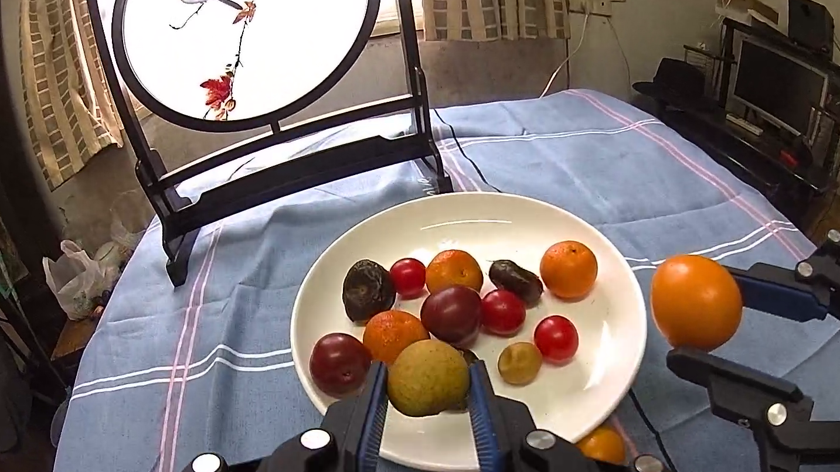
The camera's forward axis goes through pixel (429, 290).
What is the camera-relative position of the black-framed bird-painting screen, in mm, with the axes x right, y down, z forward?
(-188, -283, 257)
